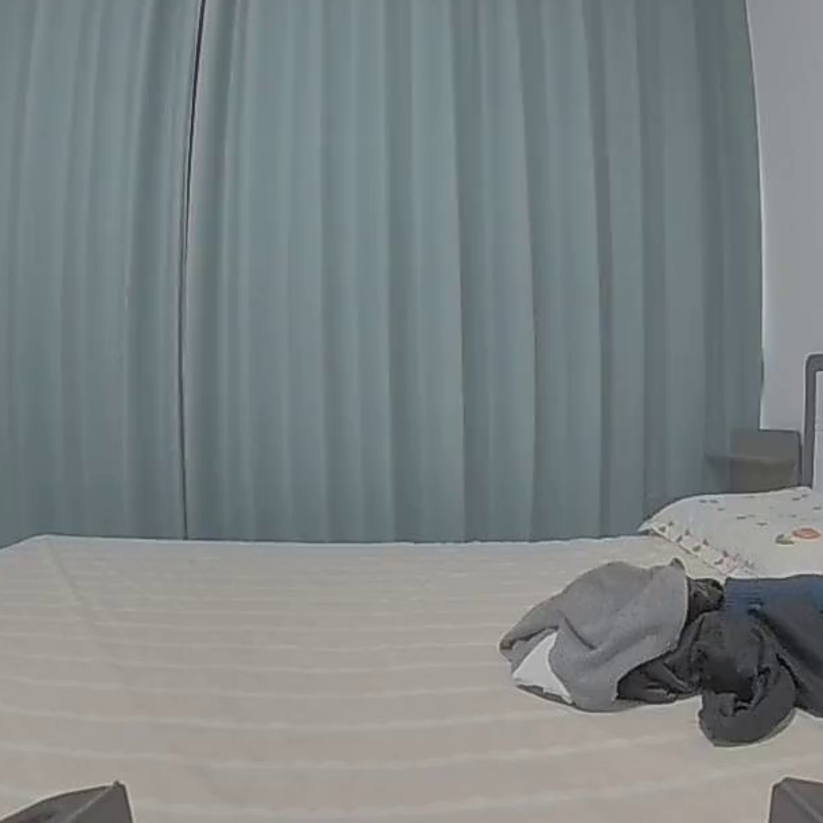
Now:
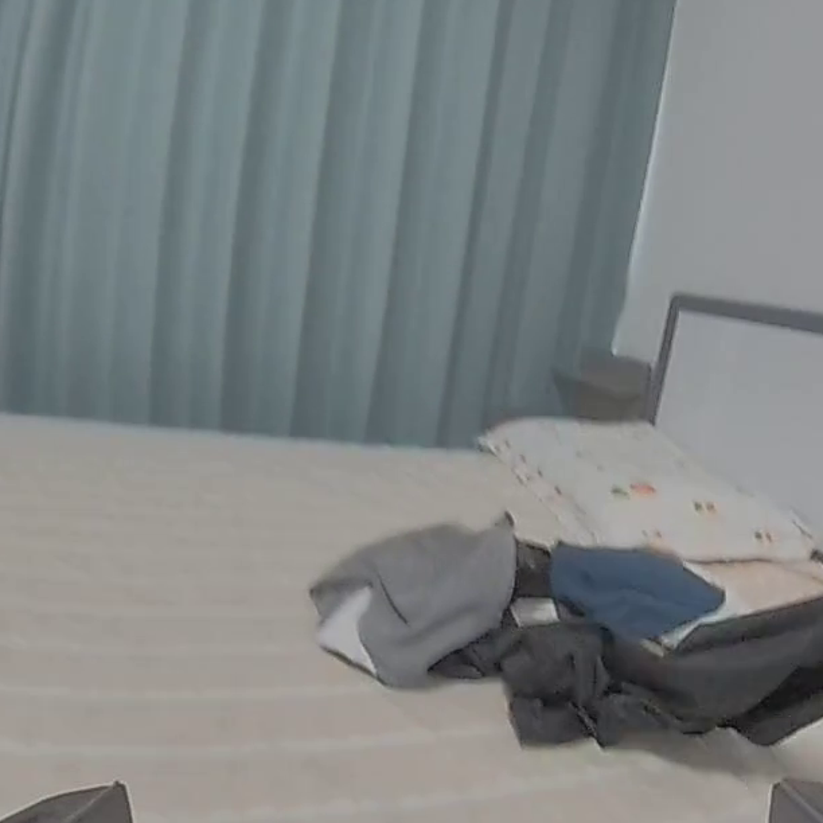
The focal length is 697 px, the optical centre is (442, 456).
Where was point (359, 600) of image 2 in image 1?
[548, 641]
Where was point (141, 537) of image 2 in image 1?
[340, 618]
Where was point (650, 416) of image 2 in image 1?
[806, 479]
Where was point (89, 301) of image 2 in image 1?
[266, 437]
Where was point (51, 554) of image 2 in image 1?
[261, 633]
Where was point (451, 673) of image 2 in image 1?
[641, 692]
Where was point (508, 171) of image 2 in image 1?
[632, 270]
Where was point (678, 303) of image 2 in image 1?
[813, 365]
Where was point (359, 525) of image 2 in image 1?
[543, 593]
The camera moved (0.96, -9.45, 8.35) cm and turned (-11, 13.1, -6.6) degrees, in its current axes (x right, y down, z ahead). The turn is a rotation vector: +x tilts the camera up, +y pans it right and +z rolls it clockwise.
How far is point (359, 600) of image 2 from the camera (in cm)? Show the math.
In image 1: (548, 641)
Lens distortion: small
Without the rotation = (548, 641) rotated by (11, -13.1, 6.6) degrees = (373, 504)
Disparity in y = 504 - 600 = -96 px
Pixels from centre = 504 - 456 = 48 px
Depth = (focal length * move down - pixels from centre * move ahead) / disparity = (697 * (-9.45) - 48 * 8.35) / (-96) = (-6586.65 - 400.8) / (-96) = -6987.45 / (-96) = 72.8 cm
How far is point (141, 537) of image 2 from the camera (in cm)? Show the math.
In image 1: (340, 618)
Lens distortion: too large to triangulate
Depth by eye: about 89.6 cm
